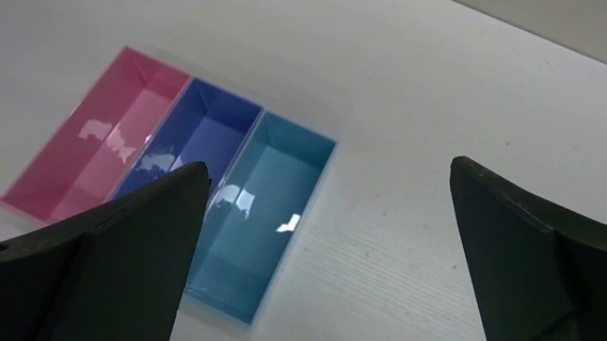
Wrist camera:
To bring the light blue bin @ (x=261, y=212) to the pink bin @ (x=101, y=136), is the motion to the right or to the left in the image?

left

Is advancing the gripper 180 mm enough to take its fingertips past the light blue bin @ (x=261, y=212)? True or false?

true

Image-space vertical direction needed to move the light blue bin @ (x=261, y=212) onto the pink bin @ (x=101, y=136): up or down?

up

